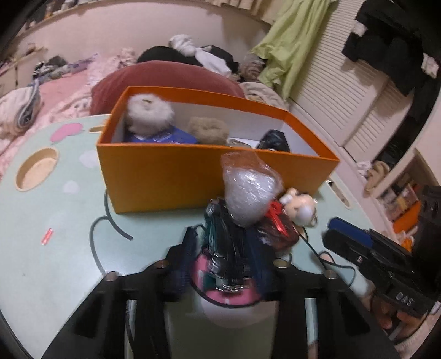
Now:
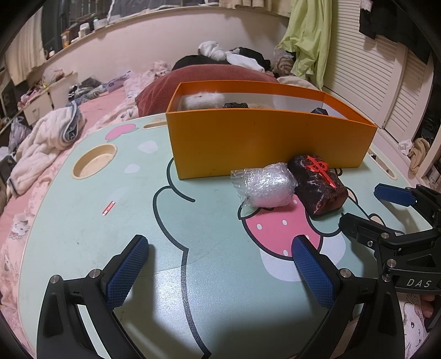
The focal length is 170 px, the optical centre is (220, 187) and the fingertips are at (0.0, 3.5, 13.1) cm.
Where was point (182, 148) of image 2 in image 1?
[115, 183]
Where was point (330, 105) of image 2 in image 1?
[291, 126]
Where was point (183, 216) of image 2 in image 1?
[120, 256]
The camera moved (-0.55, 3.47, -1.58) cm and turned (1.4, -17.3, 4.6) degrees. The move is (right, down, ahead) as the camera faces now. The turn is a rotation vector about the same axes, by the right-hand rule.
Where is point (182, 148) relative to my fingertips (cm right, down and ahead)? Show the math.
Same point in image 1: (115, 183)
Lens distortion: large, but it has little effect on this depth
Without the rotation = (115, 183) rotated by (-1.4, 17.3, -4.6) degrees = (176, 193)
Disparity in y = 193 − 148 = 45 px
Pixels from centre = 193 − 187 = 6 px
Depth = (focal length × move down − pixels from centre × move ahead) / disparity = (170 × 3.47 − 6 × (-1.58)) / 45 = (589.9 − (-9.48)) / 45 = 599.38 / 45 = 13.3 cm
Right of the camera = (x − centre x) × depth / focal length = (182 − 220) × 13.3 / 170 = -3.0 cm
Down from the camera = (y − centre y) × depth / focal length = (148 − 187) × 13.3 / 170 = -3.1 cm
From the fingertips = (right, down, depth) − fingertips = (-3.0, -3.1, 13.3) − (0.0, 3.5, 13.1) = (-3.0, -6.6, 0.2) cm
Is that point where the fingertips would close? no
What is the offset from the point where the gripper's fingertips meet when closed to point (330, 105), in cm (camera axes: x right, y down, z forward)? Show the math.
Same point in image 1: (291, 126)
Lens distortion: too large to triangulate
Depth by eye ≈ 21.0 cm
Right of the camera ≈ 18.1 cm
Down from the camera ≈ -13.3 cm
From the fingertips = (right, down, depth) − fingertips = (18.1, -13.3, 21.0) − (0.0, 3.5, 13.1) = (18.1, -16.8, 7.9) cm
Is that point where the fingertips would close? no
